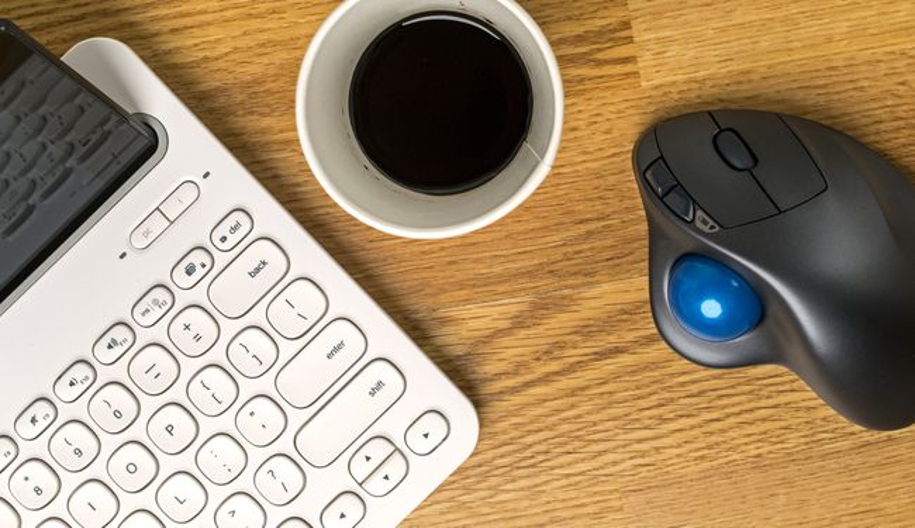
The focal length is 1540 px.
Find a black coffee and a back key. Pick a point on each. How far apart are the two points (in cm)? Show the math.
Black coffee: pixel (441, 103), depth ≈ 51.2 cm
Back key: pixel (248, 278), depth ≈ 50.8 cm
Offset across the image ≈ 8.6 cm
Depth offset = 51.2 - 50.8 = 0.4 cm
Total distance = sqrt(offset across the image^2 + depth offset^2) = sqrt(8.6^2 + 0.4^2) = 8.6 cm
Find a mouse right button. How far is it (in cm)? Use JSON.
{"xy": [776, 156], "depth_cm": 49.3}
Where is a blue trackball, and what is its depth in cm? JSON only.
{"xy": [712, 299], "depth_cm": 49.6}
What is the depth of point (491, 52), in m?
0.503
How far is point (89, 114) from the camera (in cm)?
49.1
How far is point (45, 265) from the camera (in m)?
0.510
